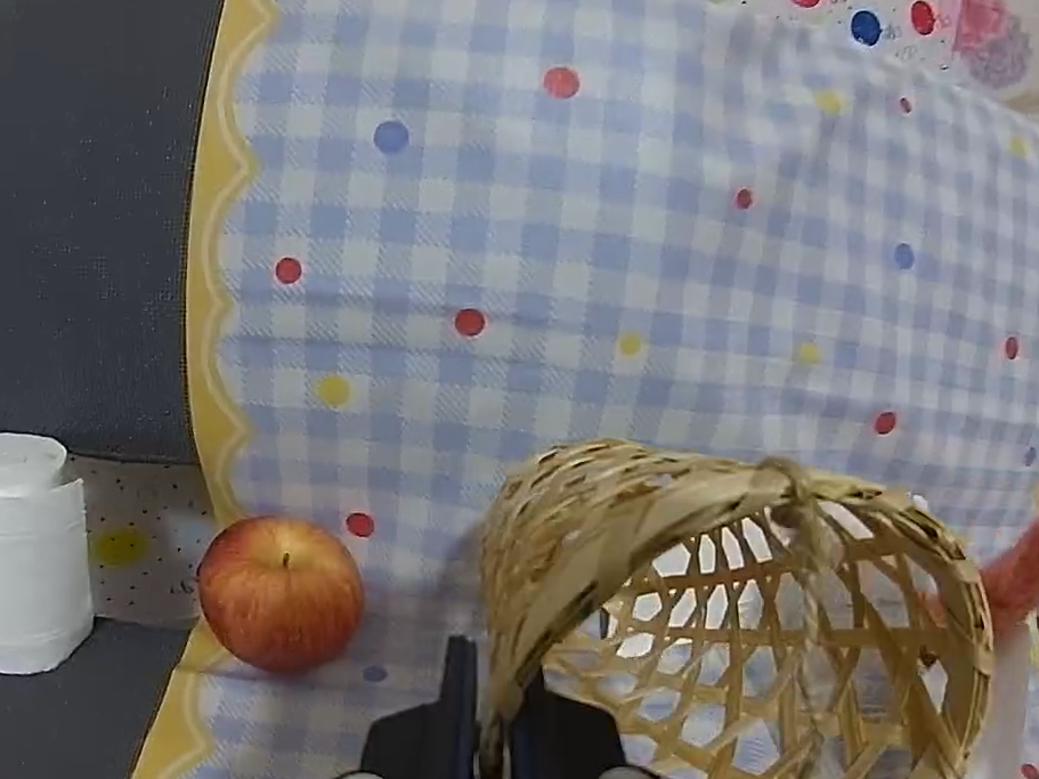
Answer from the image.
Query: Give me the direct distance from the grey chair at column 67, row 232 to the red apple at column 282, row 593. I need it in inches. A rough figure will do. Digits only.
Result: 8
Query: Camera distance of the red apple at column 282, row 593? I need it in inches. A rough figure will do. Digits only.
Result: 12
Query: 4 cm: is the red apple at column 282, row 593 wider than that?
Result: Yes
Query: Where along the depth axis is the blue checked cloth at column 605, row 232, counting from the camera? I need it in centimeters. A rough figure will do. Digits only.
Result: 29
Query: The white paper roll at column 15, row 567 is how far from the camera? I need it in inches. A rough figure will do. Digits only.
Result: 11
